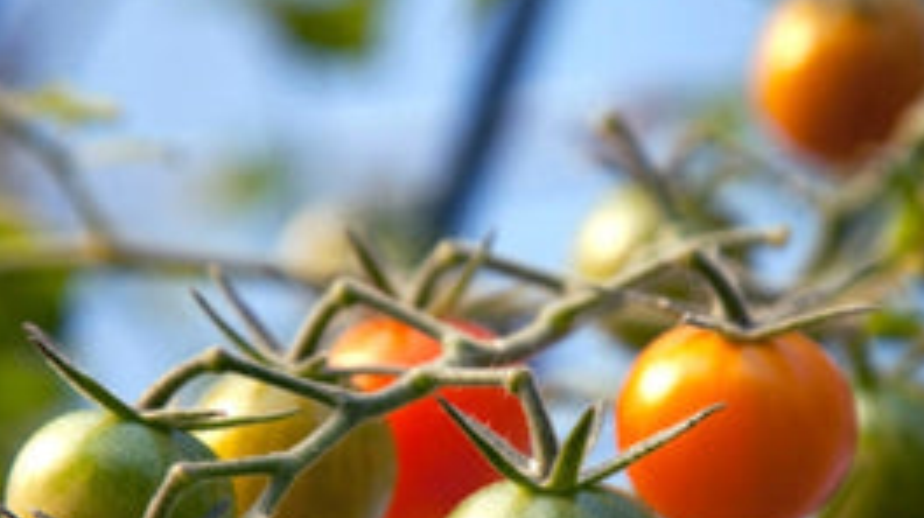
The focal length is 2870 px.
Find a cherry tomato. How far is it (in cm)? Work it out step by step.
Position in the image: (743, 435)
Edges: (617, 418), (855, 442)
Apparent size = √((855 - 617)² + (442 - 418)²) = 239 px
True size ≈ 2.8 cm
Depth = focal length × true size / apparent size = 2870 × 2.8 / 239 = 33.6 cm
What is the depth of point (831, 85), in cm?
57.0
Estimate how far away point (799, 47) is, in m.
0.574
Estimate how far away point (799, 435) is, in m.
0.331
